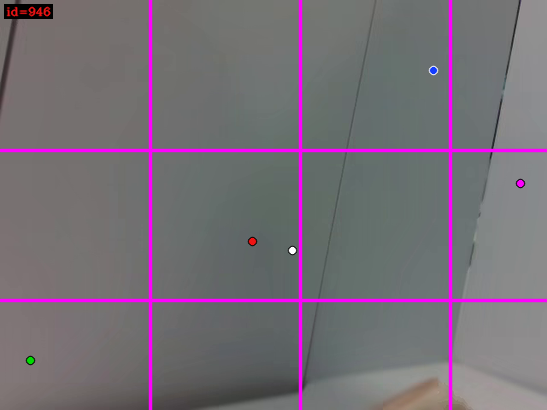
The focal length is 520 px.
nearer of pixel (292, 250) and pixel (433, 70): pixel (292, 250)
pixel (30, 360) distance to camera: 41.9 centimetres
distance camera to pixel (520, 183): 90.5 centimetres
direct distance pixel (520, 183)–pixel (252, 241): 57.0 centimetres
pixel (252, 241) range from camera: 56.5 centimetres
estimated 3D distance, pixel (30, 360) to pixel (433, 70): 64.8 centimetres
